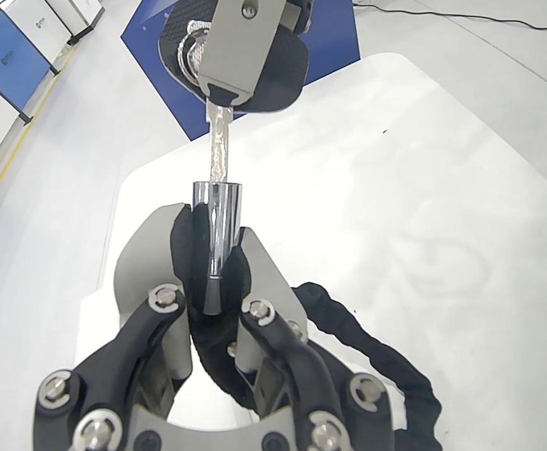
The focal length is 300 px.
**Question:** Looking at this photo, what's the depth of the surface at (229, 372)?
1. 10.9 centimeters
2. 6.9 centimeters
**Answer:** 1

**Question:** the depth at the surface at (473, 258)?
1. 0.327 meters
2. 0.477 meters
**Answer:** 1

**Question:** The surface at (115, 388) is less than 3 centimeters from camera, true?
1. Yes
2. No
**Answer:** 2

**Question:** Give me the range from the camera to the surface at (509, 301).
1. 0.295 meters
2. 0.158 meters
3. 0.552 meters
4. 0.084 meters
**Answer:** 1

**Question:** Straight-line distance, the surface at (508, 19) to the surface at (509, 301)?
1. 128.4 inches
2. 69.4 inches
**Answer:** 2

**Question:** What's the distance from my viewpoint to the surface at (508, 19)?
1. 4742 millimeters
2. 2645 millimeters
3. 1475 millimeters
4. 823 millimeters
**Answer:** 3

